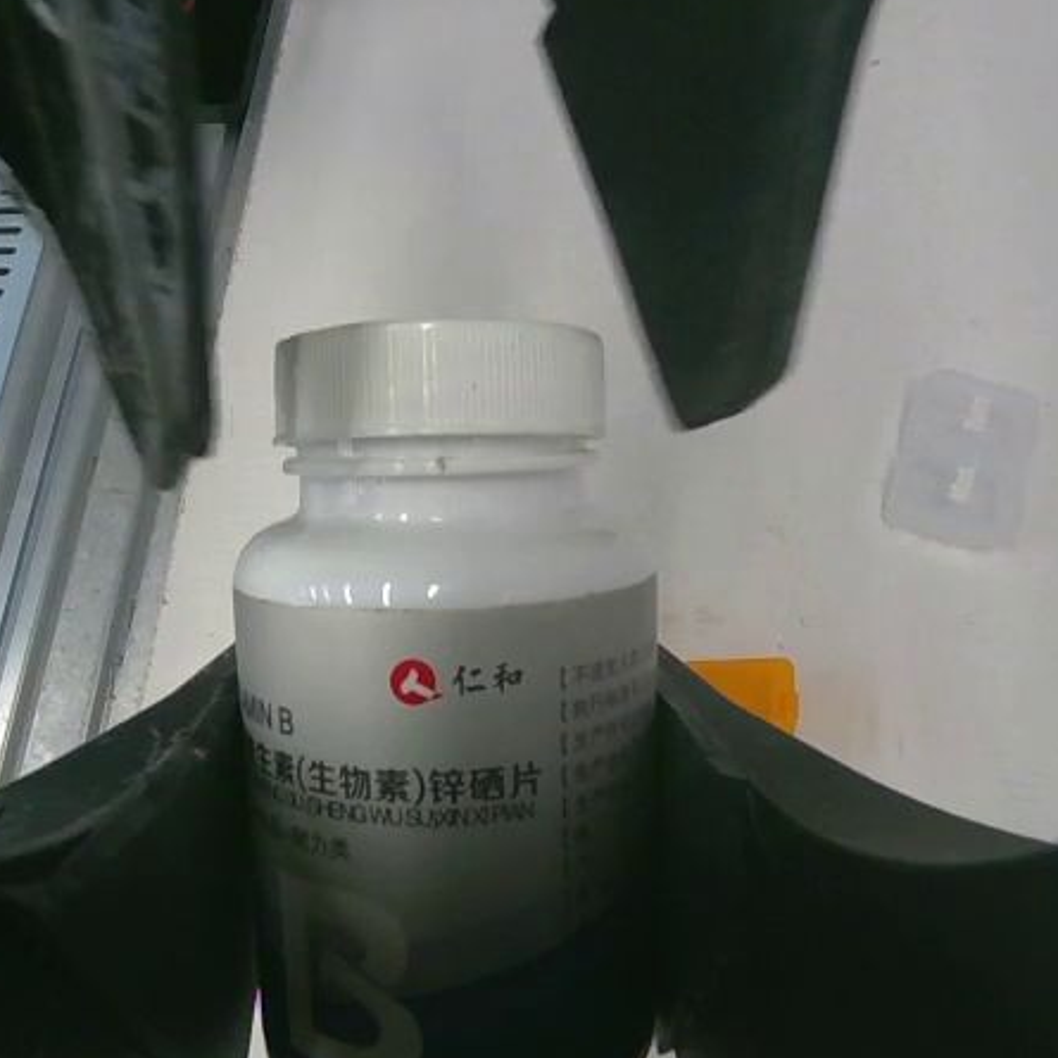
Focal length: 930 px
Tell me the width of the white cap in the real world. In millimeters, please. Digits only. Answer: 12
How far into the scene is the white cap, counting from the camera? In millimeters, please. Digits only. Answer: 95
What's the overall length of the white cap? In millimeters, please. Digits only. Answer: 37
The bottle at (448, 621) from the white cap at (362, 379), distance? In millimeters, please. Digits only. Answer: 26
